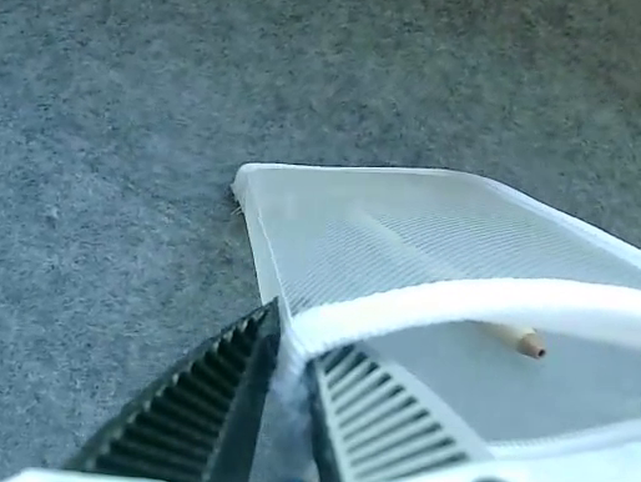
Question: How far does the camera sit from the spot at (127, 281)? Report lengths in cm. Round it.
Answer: 29 cm

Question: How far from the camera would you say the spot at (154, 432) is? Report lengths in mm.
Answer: 86 mm

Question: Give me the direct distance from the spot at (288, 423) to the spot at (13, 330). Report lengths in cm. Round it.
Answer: 22 cm

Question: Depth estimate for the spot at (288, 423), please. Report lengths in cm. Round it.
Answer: 11 cm

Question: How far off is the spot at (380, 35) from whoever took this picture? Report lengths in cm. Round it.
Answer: 36 cm

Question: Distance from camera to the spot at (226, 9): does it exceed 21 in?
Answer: no

